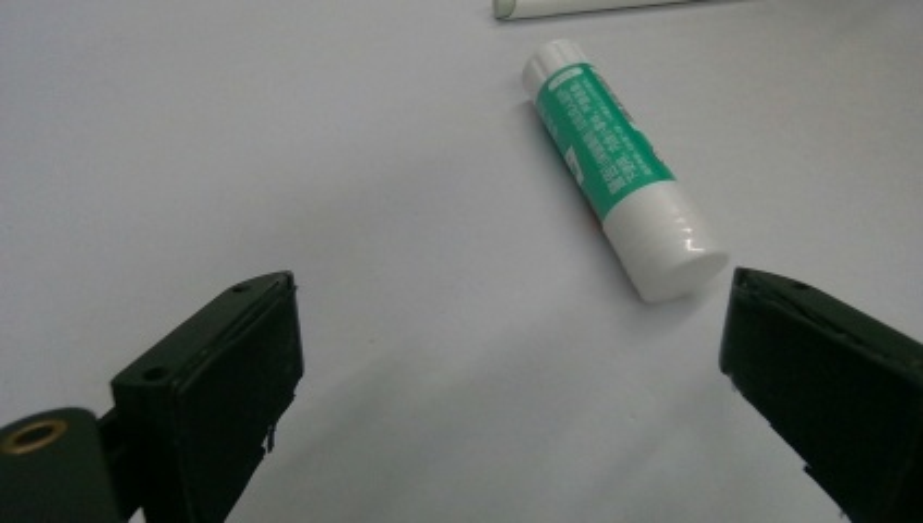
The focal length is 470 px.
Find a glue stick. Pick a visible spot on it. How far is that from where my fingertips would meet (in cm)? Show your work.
Where the fingertips would meet: pixel (502, 293), depth ≈ 11.4 cm
Glue stick: pixel (671, 256), depth ≈ 12.5 cm
Forward = object depth − fingertip depth = 12.5 − 11.4 = 1.1 cm
Right of the fingertips ≈ 4.6 cm
Down from the fingertips ≈ -0.9 cm
Straight-line distance = √(forward² + right² + down²) = √(1.1² + 4.6² + (-0.9)²) = 4.8 cm
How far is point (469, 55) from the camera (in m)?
0.203
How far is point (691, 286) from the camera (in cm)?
13.5
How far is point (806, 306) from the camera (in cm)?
7.3
